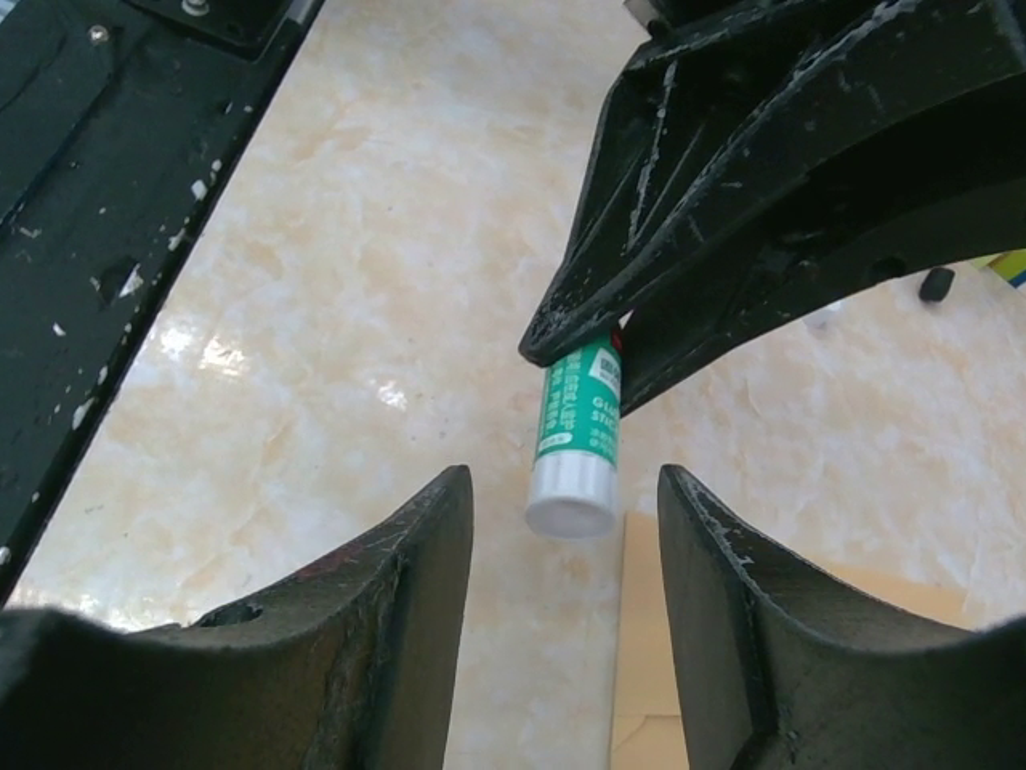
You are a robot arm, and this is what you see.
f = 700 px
the small white cap near (571, 506) real width (centimeters):
2
